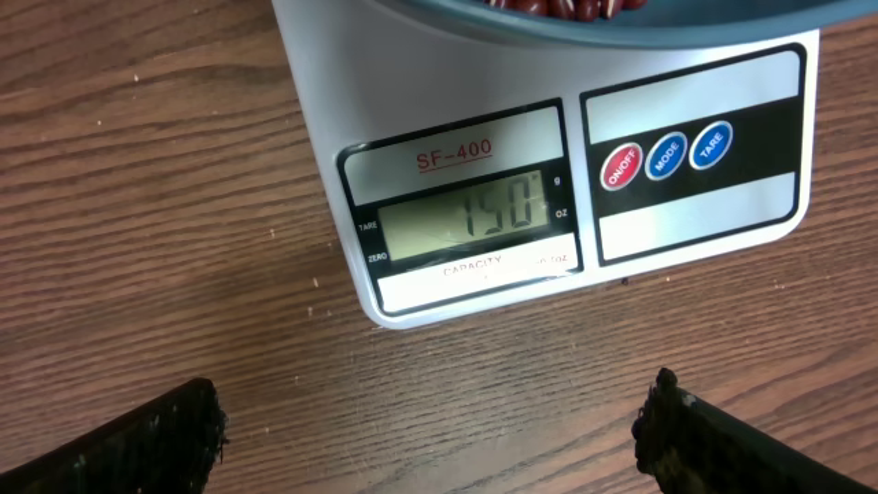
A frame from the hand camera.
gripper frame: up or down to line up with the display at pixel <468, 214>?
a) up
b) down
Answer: a
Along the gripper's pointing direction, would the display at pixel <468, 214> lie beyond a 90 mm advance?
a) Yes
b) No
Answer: b
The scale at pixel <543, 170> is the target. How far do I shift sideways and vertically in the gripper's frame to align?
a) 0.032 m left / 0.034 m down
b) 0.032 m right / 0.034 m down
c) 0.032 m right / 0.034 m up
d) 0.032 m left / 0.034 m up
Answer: c
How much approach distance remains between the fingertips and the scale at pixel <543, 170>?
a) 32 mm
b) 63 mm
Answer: b
